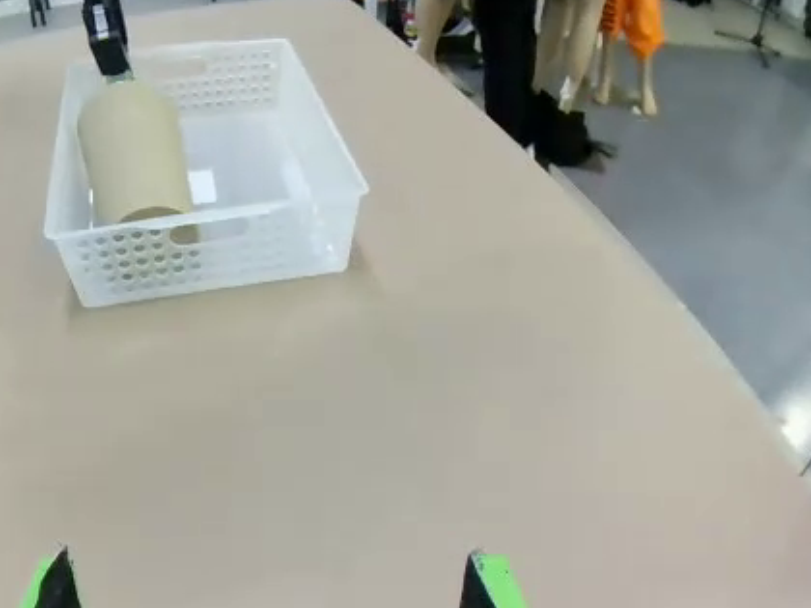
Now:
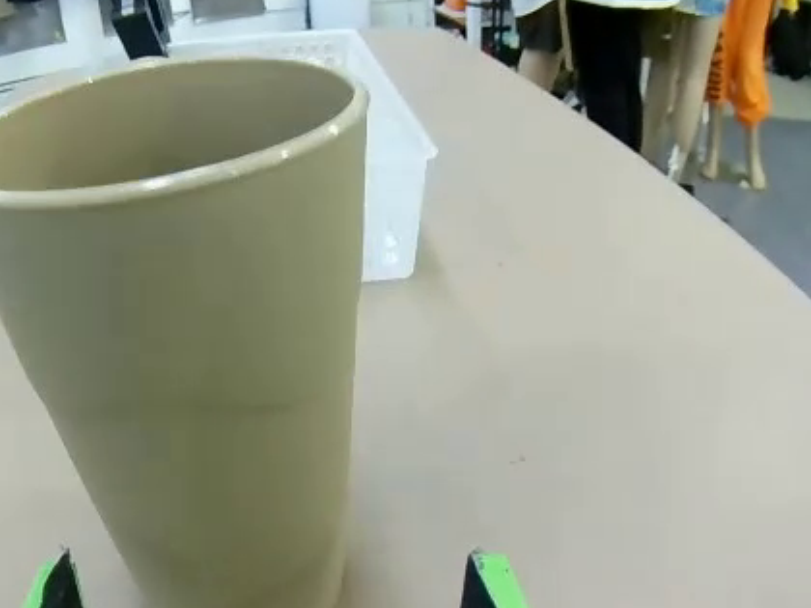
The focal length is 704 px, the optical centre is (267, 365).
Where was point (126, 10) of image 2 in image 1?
[101, 35]
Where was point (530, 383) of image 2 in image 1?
[435, 356]
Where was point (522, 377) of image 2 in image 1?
[429, 351]
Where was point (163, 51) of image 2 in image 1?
[128, 65]
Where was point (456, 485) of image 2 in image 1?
[389, 431]
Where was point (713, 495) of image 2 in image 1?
[559, 434]
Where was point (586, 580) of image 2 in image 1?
[475, 490]
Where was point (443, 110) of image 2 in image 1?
[359, 102]
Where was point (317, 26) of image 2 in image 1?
out of view
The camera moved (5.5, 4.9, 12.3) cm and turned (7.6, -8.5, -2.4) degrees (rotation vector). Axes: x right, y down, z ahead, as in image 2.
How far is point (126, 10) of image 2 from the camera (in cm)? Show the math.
Match in image 1: (101, 35)
Lens distortion: too large to triangulate
Estimated depth ≈ 45.1 cm
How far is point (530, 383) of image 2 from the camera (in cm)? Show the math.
Match in image 1: (435, 356)
Lens distortion: too large to triangulate
Estimated depth ≈ 28.9 cm
